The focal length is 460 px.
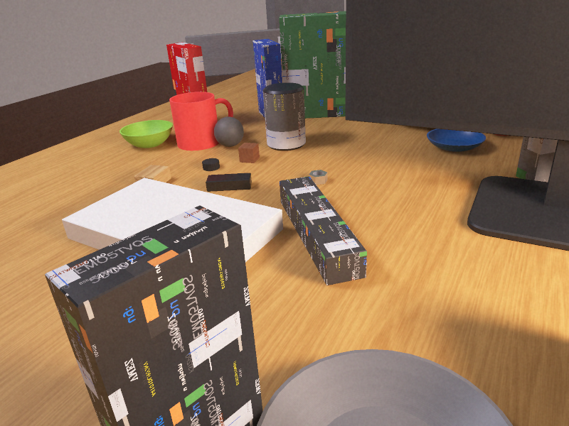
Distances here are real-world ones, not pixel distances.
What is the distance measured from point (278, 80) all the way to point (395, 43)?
0.429 meters

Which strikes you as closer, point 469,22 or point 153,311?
point 153,311

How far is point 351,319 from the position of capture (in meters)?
0.440

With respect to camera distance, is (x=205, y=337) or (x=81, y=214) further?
(x=81, y=214)

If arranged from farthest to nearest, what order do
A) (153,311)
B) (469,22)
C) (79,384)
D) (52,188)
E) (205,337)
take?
(52,188) → (469,22) → (79,384) → (205,337) → (153,311)

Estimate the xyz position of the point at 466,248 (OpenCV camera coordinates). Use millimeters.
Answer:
(212, 41, 536)

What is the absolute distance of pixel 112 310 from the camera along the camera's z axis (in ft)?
0.699

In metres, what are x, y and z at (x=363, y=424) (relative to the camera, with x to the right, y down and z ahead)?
(0.058, 0.154, 0.334)

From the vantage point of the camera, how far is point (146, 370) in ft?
0.785

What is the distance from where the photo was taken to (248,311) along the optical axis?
0.284 meters

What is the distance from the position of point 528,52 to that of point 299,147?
16.63 inches

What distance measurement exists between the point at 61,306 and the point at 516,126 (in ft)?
1.757

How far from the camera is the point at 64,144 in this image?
96.1cm

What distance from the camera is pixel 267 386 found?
375 mm

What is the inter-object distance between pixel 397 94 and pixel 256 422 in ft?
1.476

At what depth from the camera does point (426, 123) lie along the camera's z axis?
61.0 centimetres

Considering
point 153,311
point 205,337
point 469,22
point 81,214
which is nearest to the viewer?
point 153,311

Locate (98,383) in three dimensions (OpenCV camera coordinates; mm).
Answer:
(-93, 85, 231)

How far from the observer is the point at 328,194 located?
2.238 feet

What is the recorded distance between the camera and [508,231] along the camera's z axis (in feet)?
1.782

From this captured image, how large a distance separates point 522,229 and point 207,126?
1.860 ft

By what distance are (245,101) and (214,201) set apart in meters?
0.633

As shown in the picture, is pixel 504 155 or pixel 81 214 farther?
pixel 504 155
